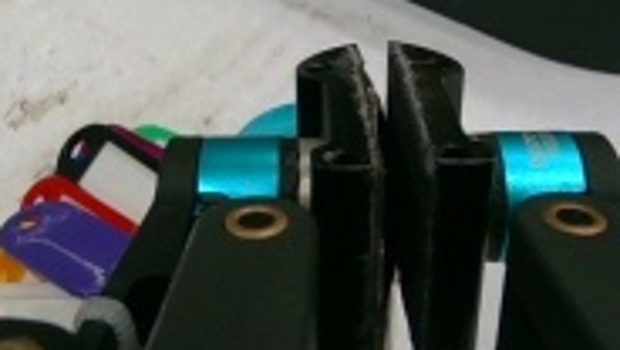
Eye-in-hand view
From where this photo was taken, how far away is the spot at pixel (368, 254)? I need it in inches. The depth is 3.3in.
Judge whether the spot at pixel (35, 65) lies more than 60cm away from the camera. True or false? False
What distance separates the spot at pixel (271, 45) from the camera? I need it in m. It's about 0.239m away.
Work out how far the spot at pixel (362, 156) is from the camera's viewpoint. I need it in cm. 8.5cm from the camera.
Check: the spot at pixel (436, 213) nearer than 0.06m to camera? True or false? False
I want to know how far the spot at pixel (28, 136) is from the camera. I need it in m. Around 0.234m.
